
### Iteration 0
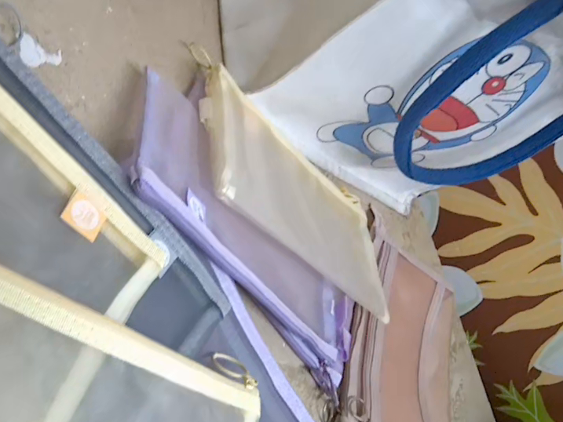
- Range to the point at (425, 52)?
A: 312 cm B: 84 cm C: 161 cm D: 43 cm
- D

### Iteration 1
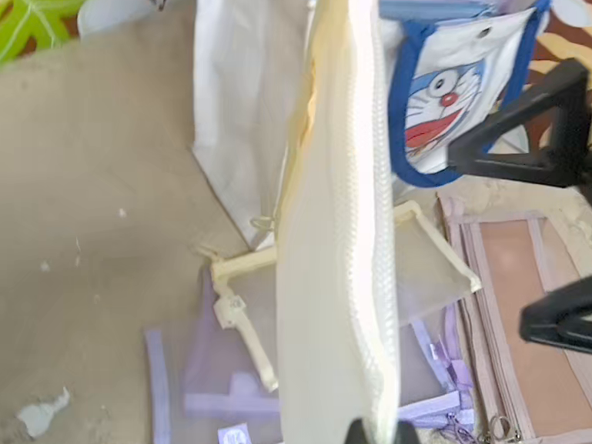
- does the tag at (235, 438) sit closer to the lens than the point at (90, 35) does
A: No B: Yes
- B
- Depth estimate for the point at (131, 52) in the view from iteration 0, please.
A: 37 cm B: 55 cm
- A

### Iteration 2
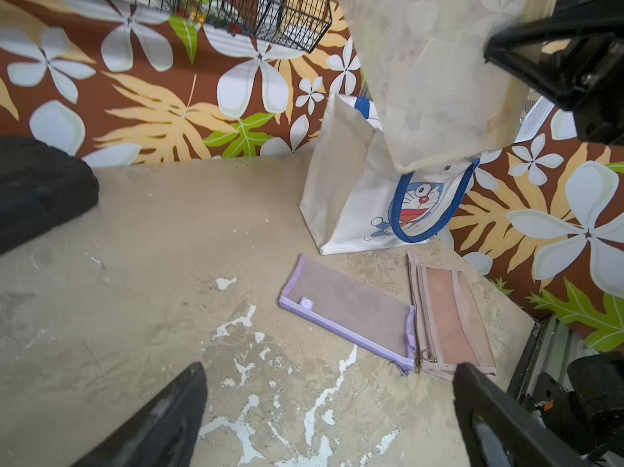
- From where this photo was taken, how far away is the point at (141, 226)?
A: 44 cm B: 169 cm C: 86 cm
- A
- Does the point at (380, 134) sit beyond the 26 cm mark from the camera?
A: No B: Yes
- B

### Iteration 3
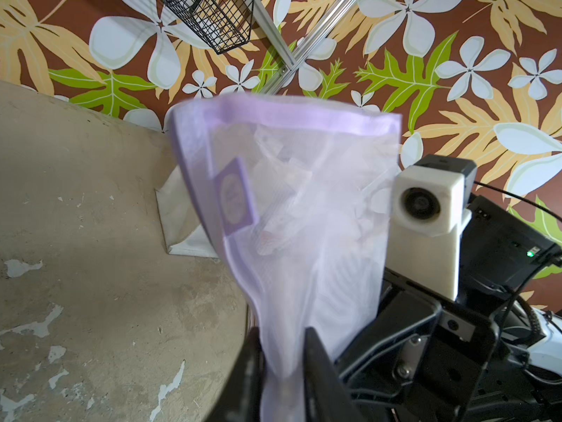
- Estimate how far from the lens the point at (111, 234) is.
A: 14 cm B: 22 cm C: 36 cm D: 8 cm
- C
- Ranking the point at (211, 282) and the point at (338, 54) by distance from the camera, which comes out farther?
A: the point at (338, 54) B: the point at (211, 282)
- A

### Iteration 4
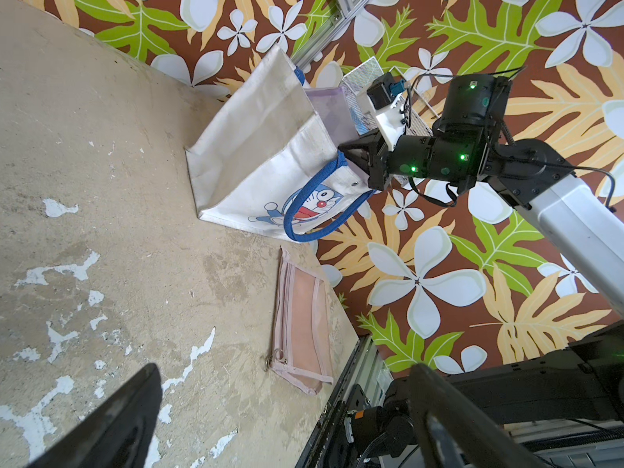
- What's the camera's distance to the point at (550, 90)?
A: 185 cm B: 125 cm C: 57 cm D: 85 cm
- C

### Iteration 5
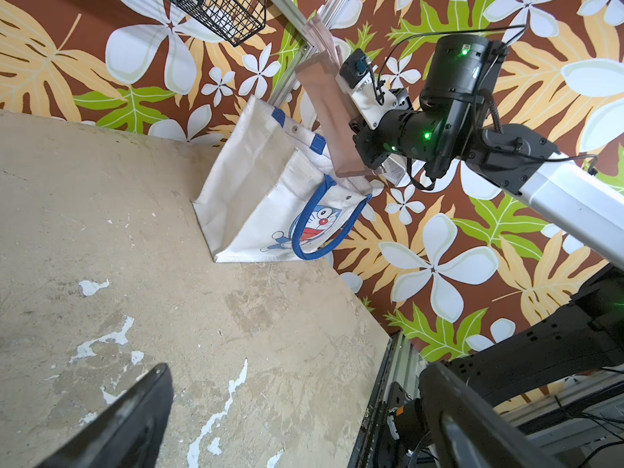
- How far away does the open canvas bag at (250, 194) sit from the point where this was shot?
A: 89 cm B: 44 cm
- B
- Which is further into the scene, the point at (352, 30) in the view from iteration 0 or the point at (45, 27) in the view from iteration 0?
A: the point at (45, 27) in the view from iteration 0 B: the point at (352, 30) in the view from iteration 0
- B
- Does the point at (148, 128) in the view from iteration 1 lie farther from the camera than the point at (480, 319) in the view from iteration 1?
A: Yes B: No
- A
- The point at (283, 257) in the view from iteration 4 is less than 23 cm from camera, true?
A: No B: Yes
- A
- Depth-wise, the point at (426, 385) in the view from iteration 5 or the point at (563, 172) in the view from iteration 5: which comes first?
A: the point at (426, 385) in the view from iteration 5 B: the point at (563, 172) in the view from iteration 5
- A
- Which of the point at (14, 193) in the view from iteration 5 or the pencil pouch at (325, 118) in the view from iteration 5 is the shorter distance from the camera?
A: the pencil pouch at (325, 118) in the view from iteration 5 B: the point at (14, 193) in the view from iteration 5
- B
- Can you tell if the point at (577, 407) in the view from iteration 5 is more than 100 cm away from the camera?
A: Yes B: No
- B
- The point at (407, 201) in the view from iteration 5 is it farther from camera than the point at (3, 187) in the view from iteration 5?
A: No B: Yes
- B
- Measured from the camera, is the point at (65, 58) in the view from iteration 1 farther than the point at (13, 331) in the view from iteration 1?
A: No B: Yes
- B
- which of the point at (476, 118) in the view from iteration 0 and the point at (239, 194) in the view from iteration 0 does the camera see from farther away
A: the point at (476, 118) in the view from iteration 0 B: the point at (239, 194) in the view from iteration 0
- A
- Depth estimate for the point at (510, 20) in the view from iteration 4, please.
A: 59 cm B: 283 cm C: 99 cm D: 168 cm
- A
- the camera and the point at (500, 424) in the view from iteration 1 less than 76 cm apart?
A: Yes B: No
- A
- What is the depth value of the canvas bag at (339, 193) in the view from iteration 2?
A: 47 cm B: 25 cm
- A
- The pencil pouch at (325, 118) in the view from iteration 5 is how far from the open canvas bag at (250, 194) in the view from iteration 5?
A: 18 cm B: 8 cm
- A
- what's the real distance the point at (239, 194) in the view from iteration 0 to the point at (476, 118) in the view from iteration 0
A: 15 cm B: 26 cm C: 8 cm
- B
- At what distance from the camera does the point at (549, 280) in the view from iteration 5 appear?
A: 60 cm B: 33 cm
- A
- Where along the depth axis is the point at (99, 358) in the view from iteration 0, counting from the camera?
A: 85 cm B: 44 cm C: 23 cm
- C
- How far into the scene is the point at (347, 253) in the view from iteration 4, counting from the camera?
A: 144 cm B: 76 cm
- B
